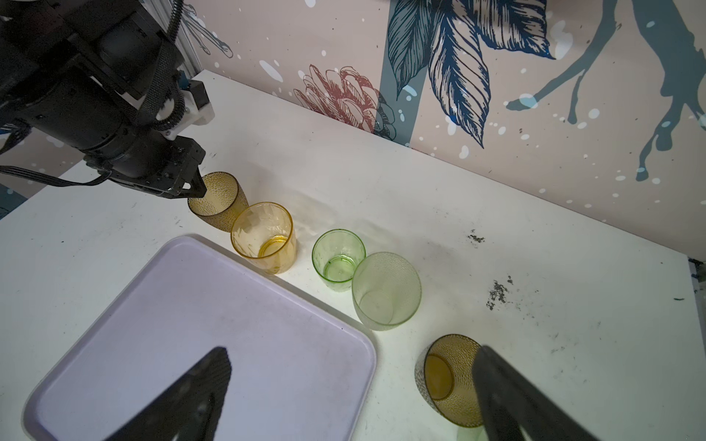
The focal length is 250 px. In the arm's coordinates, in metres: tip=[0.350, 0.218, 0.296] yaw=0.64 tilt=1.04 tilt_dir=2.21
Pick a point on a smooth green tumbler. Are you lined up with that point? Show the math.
Smooth green tumbler: at (339, 248)
Where the gripper would land if it went straight down: (350, 379)
Offset right in the image ≈ -0.016 m
Offset up in the image ≈ 0.168 m
Image right, in the arm's axes = (cos(yaw), sin(yaw)) = (cos(0.64), sin(0.64)) = (0.802, 0.597)
Image up, in the arm's axes = (-sin(yaw), cos(yaw)) = (-0.597, 0.802)
Move = offset right × image right + offset up × image up = -0.016 × (0.802, 0.597) + 0.168 × (-0.597, 0.802) = (-0.113, 0.125) m
New position = tip + move = (0.350, 0.218) + (-0.113, 0.125) = (0.237, 0.343) m
Length of the move = √((-0.113)² + 0.125²) = 0.169 m
Lined up (within 0.02 m)? 0.169 ≥ 0.02, so no
